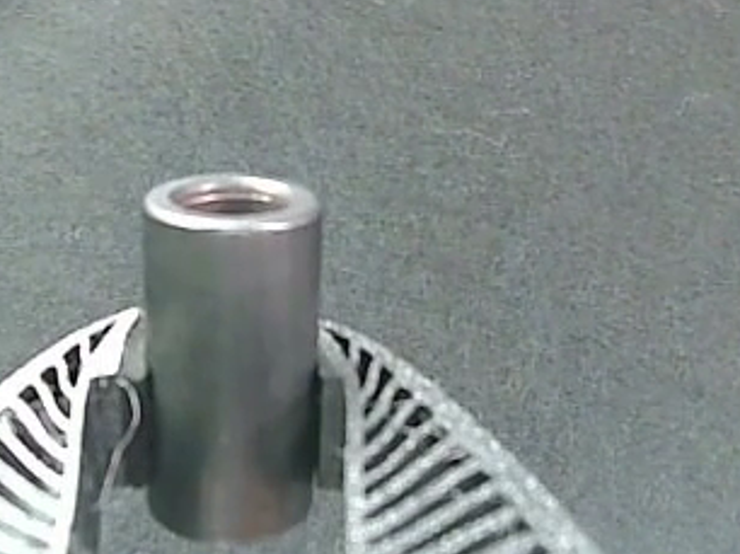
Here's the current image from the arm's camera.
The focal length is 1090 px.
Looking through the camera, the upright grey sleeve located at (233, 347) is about 4.6in away.
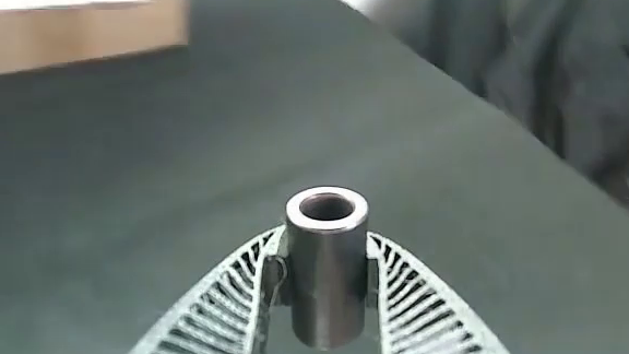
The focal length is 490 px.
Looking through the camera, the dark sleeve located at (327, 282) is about 4.6in away.
